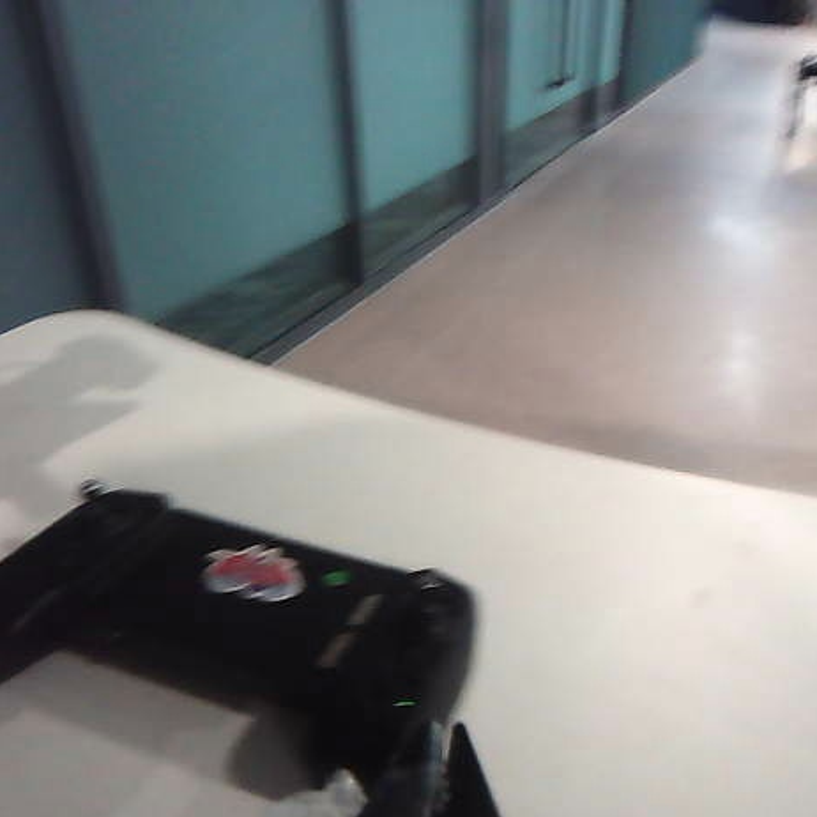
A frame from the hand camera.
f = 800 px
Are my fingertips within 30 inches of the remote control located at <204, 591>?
yes
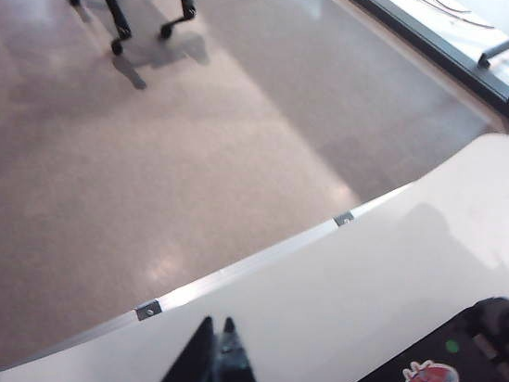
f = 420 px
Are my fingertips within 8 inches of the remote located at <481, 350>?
no
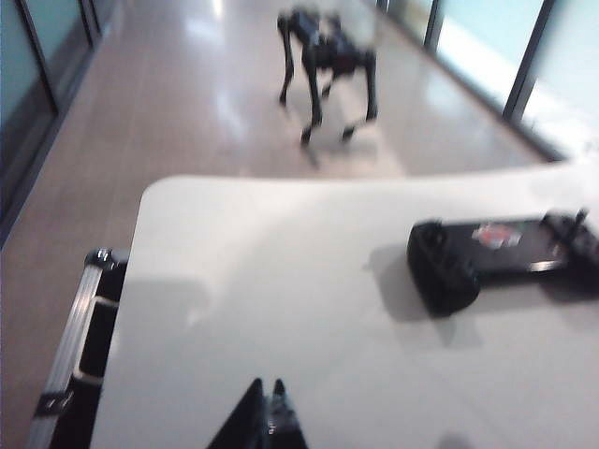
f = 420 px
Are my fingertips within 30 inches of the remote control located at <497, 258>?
yes
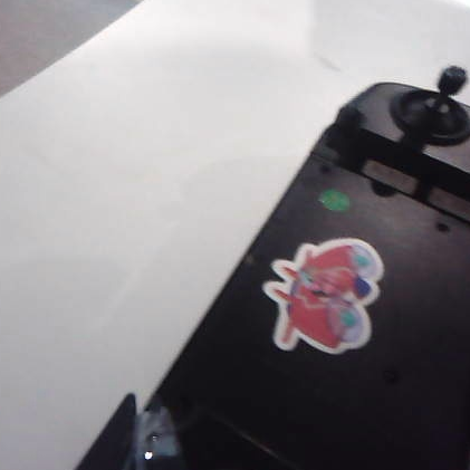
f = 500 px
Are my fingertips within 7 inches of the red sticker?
yes
